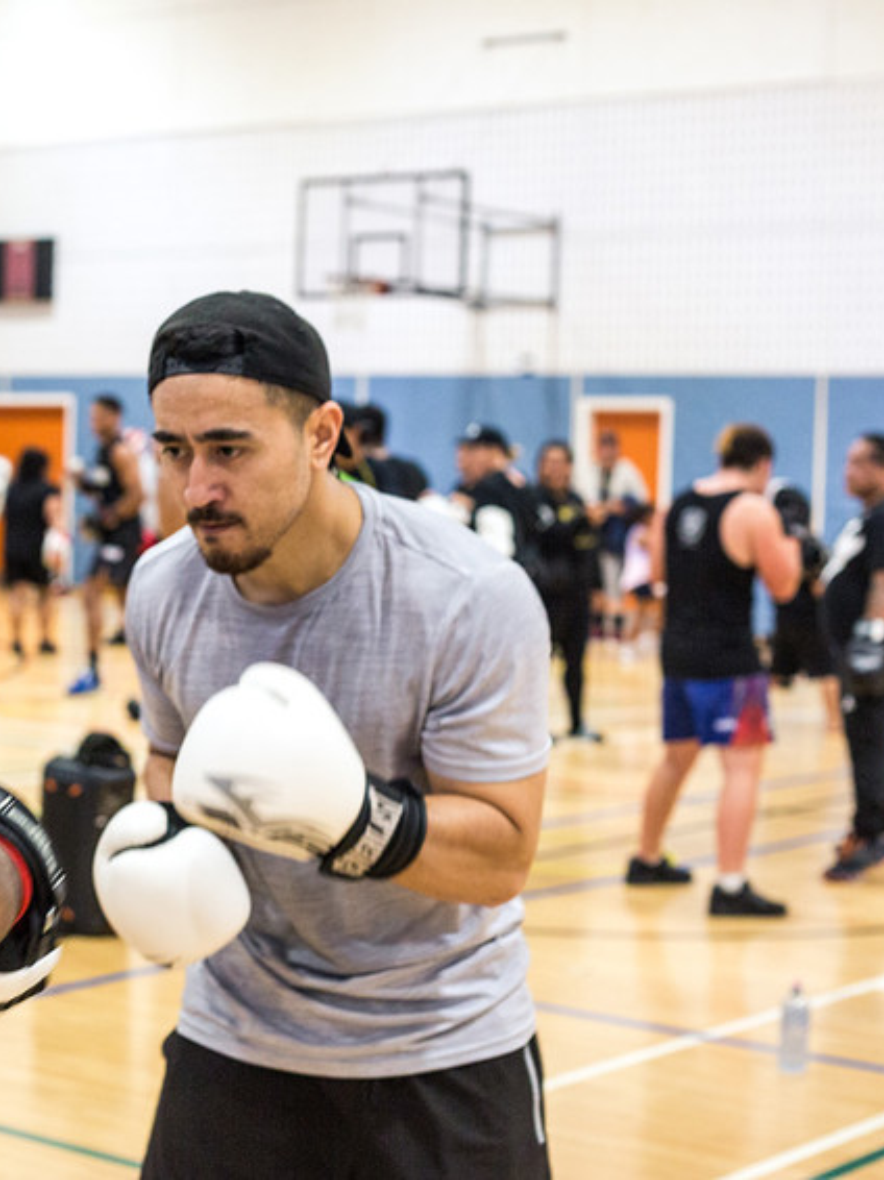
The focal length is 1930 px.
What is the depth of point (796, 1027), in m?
5.523
